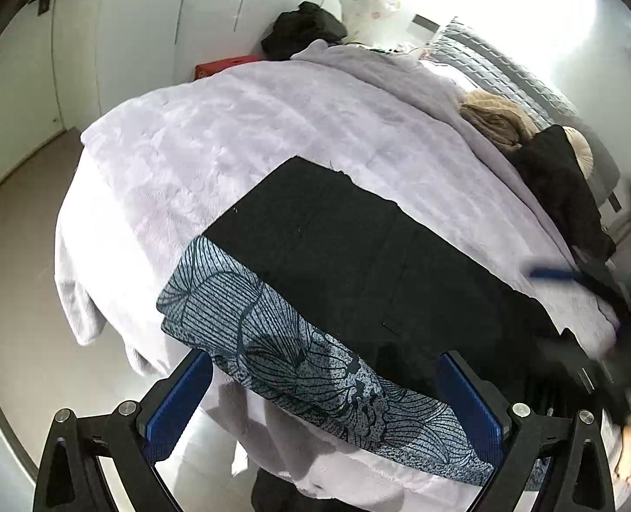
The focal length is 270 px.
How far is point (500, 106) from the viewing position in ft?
1.832

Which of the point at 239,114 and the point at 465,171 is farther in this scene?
the point at 465,171

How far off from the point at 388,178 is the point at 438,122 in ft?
0.975

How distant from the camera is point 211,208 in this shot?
17.4 centimetres

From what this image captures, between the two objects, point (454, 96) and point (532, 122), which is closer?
point (532, 122)

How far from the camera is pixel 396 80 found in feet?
1.602

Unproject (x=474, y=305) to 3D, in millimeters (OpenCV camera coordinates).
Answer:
(137, 41, 200)

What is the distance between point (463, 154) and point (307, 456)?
0.484 m

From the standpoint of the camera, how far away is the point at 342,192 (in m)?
0.216

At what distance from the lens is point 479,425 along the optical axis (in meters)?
0.067

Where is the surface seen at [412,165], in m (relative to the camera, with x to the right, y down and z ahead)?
(0.120, -0.115, 0.307)

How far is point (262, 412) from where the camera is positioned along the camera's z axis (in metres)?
0.132

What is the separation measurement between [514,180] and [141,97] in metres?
0.667

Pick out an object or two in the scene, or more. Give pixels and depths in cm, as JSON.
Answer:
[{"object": "bed", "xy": [276, 120], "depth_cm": 26.3}]

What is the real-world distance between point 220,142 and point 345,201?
12.4cm

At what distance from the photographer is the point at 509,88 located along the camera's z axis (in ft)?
3.577

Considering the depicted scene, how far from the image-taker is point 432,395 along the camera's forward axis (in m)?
0.143

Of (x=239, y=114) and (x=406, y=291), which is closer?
(x=406, y=291)
